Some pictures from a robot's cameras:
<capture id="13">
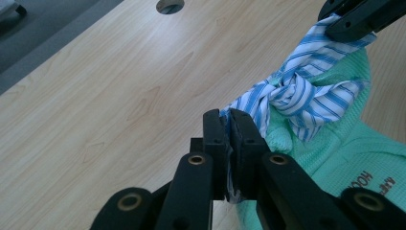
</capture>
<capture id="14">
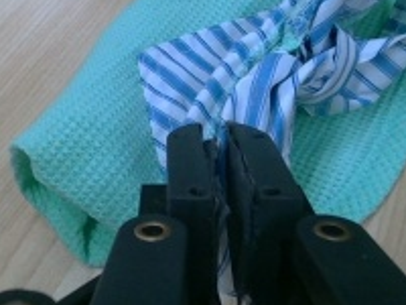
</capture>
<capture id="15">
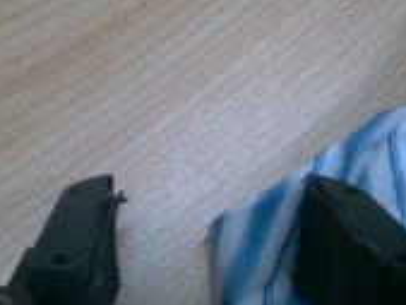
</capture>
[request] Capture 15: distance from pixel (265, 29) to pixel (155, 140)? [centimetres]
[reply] Around 4.1 centimetres.
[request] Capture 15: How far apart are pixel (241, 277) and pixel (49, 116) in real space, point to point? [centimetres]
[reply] Around 5.6 centimetres.
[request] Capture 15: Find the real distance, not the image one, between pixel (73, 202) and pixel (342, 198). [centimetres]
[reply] Around 4.3 centimetres.
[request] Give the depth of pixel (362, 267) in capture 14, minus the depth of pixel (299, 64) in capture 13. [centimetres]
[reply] -6.8 centimetres.
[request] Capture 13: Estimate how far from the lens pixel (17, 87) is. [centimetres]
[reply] Around 30.2 centimetres.
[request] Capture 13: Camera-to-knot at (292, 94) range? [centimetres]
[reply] Around 10.8 centimetres.
